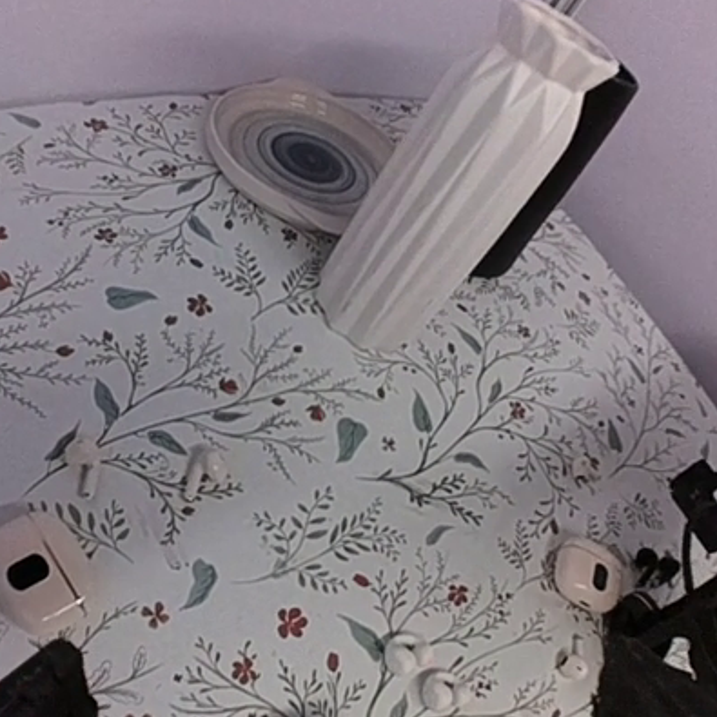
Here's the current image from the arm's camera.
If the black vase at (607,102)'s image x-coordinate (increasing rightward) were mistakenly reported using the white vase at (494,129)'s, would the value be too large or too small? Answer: too small
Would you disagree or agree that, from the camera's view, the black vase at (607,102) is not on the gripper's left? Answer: agree
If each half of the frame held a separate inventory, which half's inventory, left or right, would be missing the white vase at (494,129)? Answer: left
